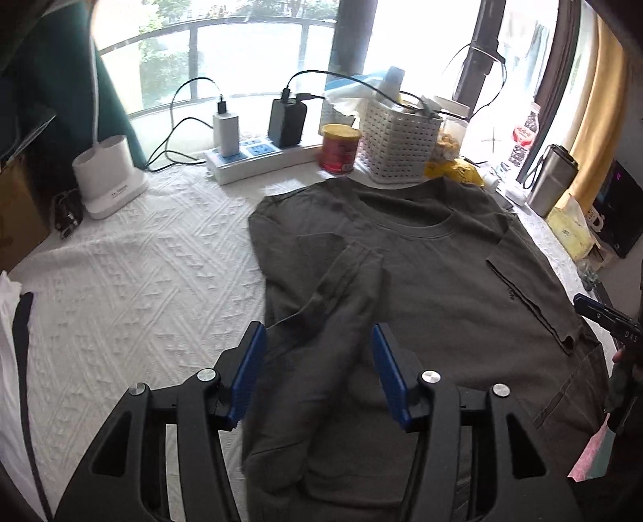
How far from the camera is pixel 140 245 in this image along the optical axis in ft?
0.68

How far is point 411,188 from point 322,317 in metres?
0.25

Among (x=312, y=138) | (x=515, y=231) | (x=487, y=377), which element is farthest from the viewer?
(x=312, y=138)

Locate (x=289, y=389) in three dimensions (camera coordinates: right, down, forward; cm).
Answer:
(-1.8, 7.6, 13.7)

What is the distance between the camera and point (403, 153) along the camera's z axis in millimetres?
306

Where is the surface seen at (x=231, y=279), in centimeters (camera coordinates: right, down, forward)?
(-7.6, 1.2, 20.6)

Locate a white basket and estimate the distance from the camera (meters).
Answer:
[396,141], 0.288 meters

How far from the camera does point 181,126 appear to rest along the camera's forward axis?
1.020 feet

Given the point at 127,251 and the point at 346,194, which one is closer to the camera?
the point at 127,251

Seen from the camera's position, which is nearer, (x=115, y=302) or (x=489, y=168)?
(x=115, y=302)

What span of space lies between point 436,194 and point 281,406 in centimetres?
33.5

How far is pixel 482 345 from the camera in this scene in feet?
0.61

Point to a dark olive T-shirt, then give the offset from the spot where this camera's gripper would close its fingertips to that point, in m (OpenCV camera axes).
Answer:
(442, 289), offset (0.122, -0.011, 0.091)

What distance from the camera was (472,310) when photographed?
210mm

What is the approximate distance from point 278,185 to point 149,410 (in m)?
0.29

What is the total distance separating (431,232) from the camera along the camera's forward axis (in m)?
0.28

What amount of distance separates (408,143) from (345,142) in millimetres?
88

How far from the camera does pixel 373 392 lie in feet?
0.50

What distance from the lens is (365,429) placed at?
136 mm
